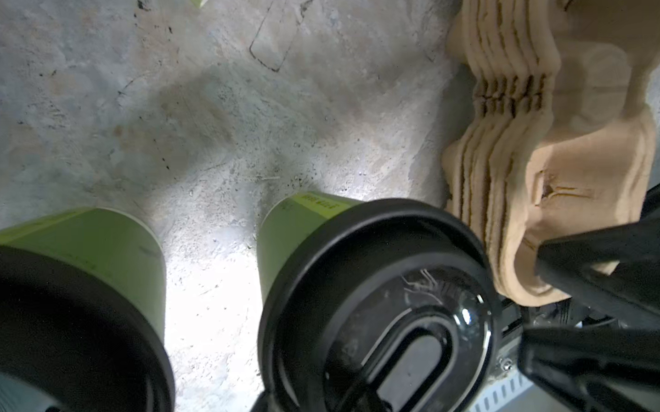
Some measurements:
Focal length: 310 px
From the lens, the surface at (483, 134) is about 17 cm away.
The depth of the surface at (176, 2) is 16 cm.
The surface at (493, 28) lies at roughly 15 cm from the camera.
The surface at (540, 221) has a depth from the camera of 22 cm.
